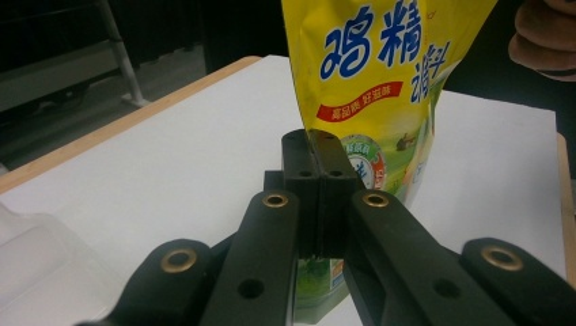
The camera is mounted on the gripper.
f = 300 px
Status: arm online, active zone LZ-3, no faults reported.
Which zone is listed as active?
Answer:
LZ-3
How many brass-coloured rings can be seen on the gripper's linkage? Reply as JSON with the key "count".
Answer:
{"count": 4}
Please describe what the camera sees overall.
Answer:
A dark gripper reaches in from the bottom of the view over a white table with a wood-coloured edge. In front of it stands a bright packet with Chinese writing on it, and part of a person's hand shows at the upper right. A clear or whitish plastic item sits at the left, and the background is dark.
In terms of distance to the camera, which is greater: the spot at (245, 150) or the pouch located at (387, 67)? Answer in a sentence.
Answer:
I'd go with the spot at (245, 150).
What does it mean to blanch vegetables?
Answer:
Boil briefly, then cool in ice water
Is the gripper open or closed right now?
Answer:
Closed, or nearly so
